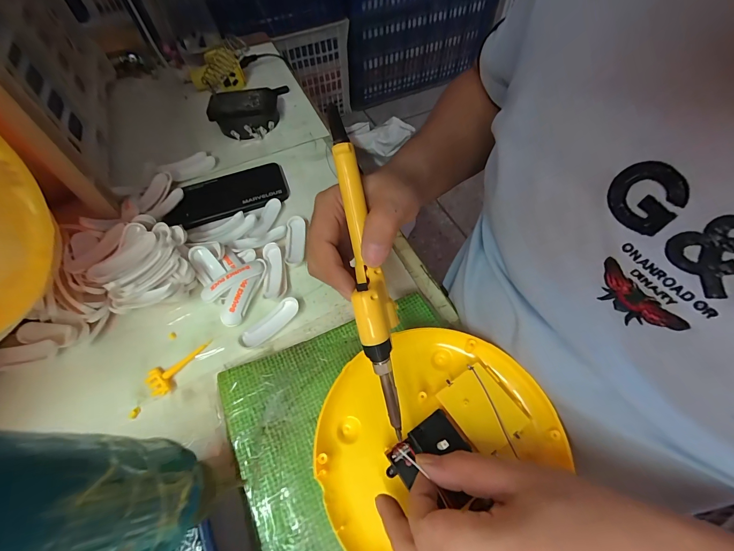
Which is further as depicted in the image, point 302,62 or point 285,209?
point 302,62

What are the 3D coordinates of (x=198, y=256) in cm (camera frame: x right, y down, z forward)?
(-18.9, -2.1, 35.2)

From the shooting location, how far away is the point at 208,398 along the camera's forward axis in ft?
0.991

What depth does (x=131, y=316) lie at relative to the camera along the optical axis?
1.135ft

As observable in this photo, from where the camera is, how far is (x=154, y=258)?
1.085 feet

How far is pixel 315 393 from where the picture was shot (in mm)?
287

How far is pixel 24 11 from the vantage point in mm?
400

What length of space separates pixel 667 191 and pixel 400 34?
1585mm

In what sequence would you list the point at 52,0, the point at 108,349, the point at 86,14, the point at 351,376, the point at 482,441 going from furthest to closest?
the point at 86,14 → the point at 52,0 → the point at 108,349 → the point at 351,376 → the point at 482,441

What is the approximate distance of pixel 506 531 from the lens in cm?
15.1

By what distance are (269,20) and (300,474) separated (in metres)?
1.403

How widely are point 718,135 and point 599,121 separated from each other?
5.2 centimetres

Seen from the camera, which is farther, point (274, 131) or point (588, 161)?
point (274, 131)

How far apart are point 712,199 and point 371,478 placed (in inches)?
10.61

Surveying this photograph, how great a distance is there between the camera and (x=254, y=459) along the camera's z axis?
260mm

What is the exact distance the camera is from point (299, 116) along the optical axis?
1.732ft

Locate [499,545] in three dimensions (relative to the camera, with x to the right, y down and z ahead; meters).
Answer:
(0.062, 0.127, 0.147)

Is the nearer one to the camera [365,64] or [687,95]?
[687,95]

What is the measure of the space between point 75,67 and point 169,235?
38.3cm

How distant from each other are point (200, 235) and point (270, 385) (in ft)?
0.730

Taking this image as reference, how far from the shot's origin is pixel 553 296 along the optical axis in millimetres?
240

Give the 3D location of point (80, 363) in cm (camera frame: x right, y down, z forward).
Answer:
(-29.6, 9.0, 32.3)

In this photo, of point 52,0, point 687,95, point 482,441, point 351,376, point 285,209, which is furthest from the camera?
point 52,0
